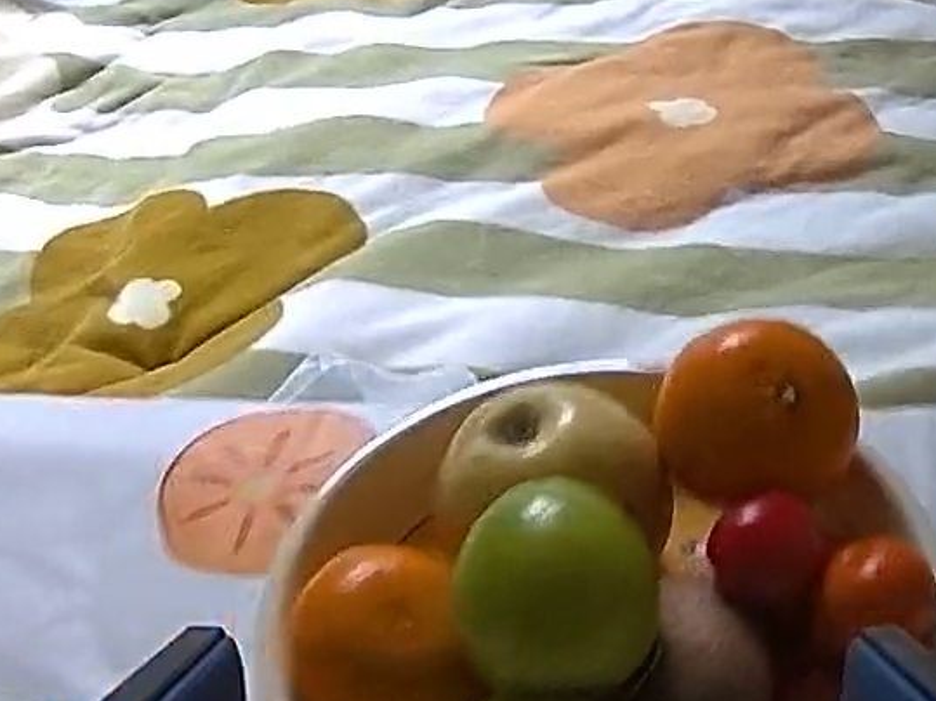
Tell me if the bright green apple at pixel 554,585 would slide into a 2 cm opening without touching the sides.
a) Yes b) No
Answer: b)
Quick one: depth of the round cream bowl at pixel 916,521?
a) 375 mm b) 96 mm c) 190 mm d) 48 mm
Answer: a)
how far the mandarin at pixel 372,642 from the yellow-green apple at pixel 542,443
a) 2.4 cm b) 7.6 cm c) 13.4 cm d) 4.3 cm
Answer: b)
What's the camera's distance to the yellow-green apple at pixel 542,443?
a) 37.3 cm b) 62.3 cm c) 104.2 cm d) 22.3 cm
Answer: a)
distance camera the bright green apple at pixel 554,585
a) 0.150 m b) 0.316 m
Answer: b)
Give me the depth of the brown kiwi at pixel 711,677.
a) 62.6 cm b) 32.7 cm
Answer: b)
